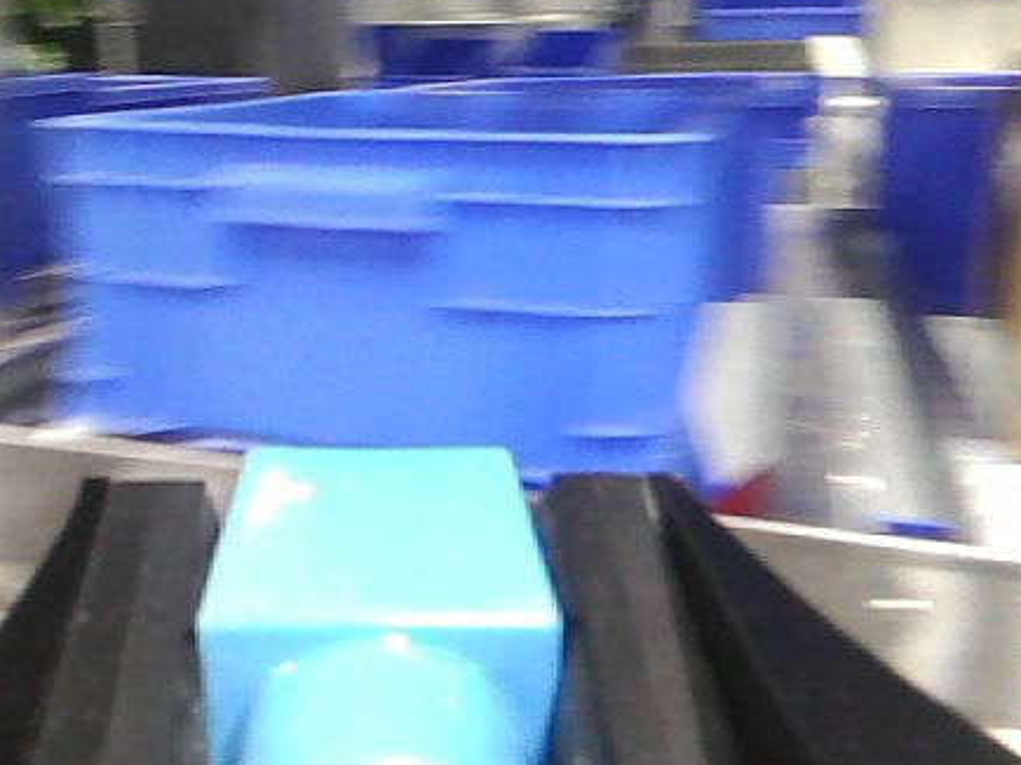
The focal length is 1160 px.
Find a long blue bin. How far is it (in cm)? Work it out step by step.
Location: (397, 266)
Endpoints: (75, 275), (709, 288)
Apparent size = sqrt((709 - 75)**2 + (288 - 275)**2) = 634 px
Actual size ~ 32.0 cm
Depth = focal length * actual size / apparent size = 1160 * 32.0 / 634 = 58.5 cm
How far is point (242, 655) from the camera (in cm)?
9.0
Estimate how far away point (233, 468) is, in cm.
55.4
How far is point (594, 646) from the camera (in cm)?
8.7
